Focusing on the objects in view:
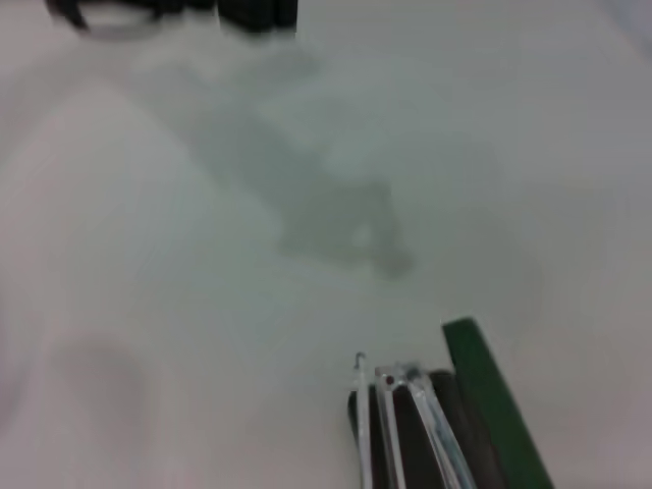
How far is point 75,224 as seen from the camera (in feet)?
1.375

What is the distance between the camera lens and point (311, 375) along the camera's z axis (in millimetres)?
356

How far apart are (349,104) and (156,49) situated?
18.6 cm

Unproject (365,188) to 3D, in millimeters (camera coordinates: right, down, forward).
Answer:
(24, -42, 452)

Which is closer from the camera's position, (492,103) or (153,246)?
(153,246)

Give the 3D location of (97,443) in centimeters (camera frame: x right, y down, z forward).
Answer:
(-12.4, 10.4, 32.8)

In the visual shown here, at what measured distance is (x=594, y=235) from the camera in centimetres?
43.5

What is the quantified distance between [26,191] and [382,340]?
10.63 inches

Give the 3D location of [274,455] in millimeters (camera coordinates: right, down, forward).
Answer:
(-31, 111, 327)

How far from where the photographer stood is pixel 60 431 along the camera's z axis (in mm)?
332

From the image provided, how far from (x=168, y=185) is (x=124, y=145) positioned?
0.057m

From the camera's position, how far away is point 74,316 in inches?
14.77

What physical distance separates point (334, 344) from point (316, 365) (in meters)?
0.017

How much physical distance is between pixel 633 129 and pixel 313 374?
34.3 centimetres

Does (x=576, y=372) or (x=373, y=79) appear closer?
(x=576, y=372)

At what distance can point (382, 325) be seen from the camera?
37.8 cm

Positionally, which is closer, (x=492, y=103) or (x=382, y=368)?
(x=382, y=368)

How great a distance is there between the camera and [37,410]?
339mm

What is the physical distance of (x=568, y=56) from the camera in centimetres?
57.0

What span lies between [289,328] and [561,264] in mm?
189

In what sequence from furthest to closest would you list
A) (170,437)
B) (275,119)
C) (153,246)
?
(275,119), (153,246), (170,437)

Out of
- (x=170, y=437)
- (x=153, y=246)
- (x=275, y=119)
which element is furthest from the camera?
(x=275, y=119)

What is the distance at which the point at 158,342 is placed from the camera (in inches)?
14.38
